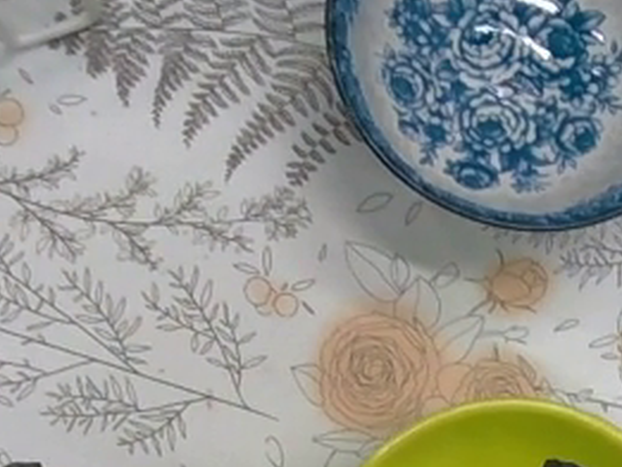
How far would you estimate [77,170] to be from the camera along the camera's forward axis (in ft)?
1.056

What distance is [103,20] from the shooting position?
333 millimetres

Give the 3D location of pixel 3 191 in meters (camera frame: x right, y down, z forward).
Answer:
(-0.104, -0.014, 0.320)

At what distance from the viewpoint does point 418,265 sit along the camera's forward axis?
1.045 feet

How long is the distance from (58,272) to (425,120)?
132 millimetres

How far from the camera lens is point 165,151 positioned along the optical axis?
0.324 metres

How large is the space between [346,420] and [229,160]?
9.6cm

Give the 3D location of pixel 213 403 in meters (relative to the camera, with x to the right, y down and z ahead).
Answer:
(-0.033, 0.057, 0.307)

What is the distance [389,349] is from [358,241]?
0.038 m

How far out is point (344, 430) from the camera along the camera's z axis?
0.306 meters

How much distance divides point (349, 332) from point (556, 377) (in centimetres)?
7.1

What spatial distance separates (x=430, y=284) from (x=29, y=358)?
5.37 inches

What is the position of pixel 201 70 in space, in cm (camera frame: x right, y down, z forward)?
(-3.8, -5.5, 33.0)

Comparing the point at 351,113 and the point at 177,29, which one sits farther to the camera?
the point at 177,29

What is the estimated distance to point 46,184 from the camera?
32.1 cm

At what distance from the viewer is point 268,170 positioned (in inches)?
12.74

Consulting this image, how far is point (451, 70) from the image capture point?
322 millimetres

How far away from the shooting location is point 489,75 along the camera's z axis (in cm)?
32.3

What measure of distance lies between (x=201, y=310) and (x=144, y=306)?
1.9cm
